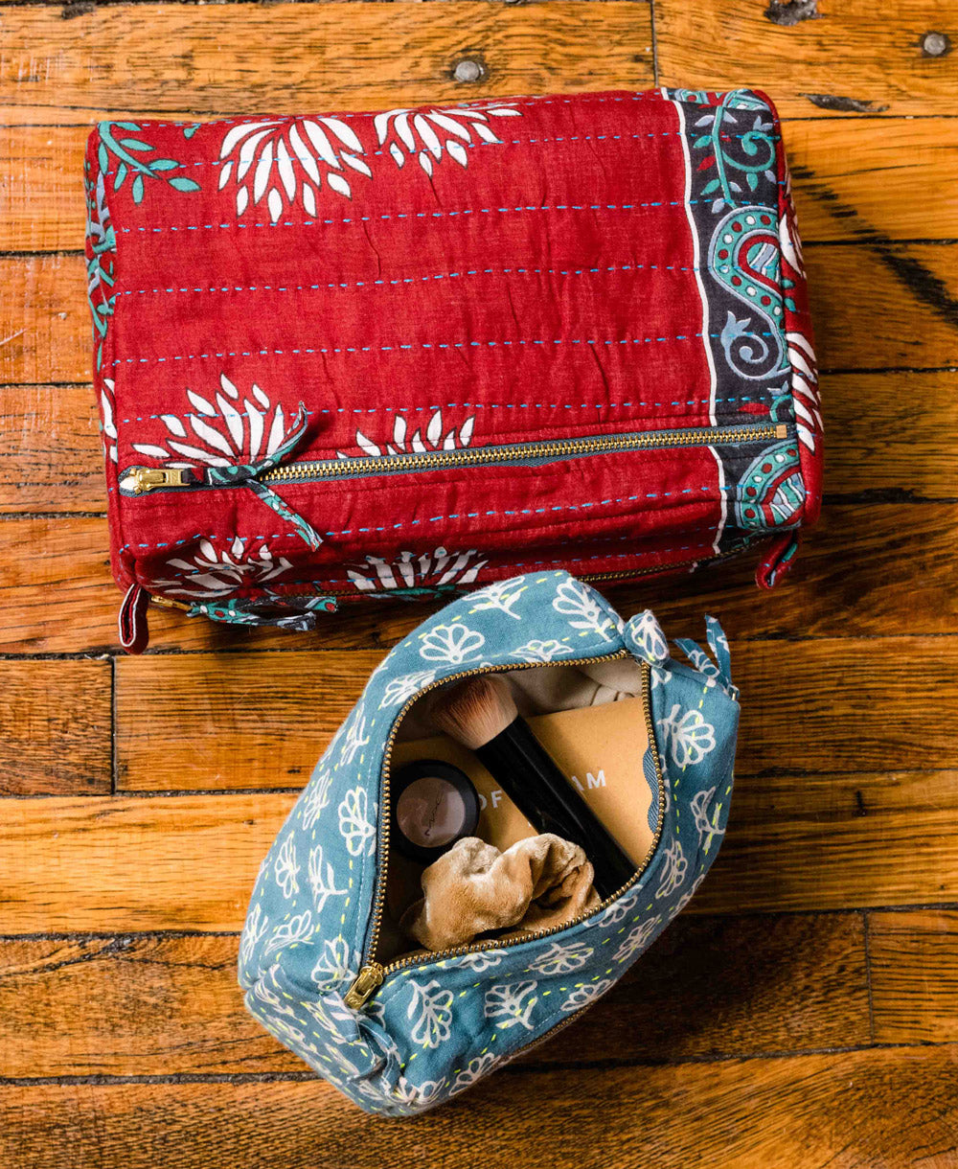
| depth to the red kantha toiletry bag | 22 inches |
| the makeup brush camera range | 22 inches |
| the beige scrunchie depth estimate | 21 inches |
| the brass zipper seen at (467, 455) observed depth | 22 inches |
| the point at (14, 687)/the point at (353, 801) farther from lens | the point at (14, 687) |
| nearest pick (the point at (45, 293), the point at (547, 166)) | the point at (547, 166) |
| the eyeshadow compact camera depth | 22 inches |
